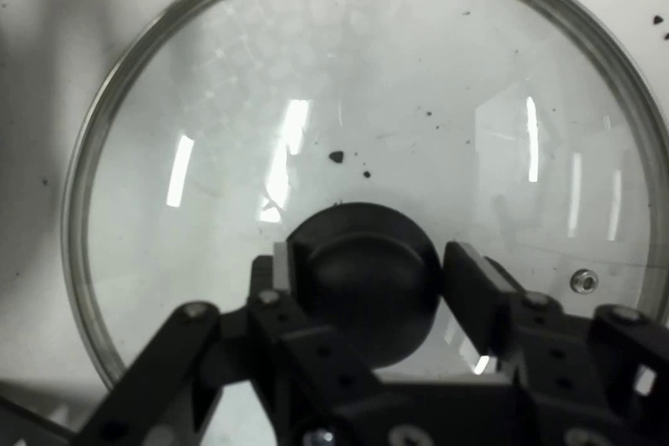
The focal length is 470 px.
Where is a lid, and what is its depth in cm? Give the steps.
Position in the image: (441, 103)
Opposite edges: (66, 196), (662, 125)
Apparent size = sqrt((662 - 66)^2 + (196 - 125)^2) = 600 px
True size: about 23.8 cm
Depth = focal length * true size / apparent size = 470 * 23.8 / 600 = 18.6 cm
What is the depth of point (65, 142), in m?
0.203
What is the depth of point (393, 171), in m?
0.192
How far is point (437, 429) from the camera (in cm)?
7.5
